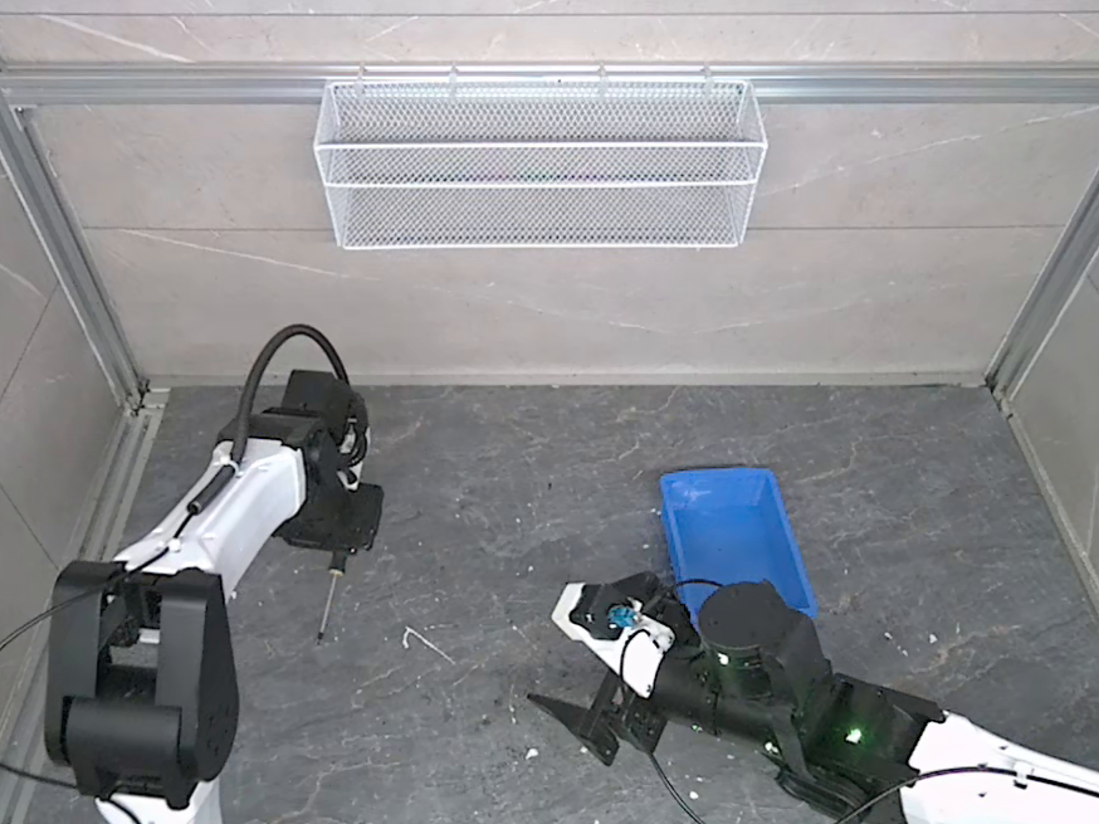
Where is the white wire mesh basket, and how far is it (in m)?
(601, 176), 0.901 m
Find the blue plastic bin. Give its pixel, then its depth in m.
(733, 527), 1.076 m
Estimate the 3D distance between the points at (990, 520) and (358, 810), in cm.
79.8
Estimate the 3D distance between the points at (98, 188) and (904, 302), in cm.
99.1
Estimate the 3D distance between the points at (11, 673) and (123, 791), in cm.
56.5
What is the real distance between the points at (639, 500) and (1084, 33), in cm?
66.9
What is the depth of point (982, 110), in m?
0.980
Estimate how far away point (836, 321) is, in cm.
120.6
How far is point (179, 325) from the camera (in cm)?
119.3
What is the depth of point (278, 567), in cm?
104.9
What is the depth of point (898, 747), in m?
0.559
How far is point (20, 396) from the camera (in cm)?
101.8
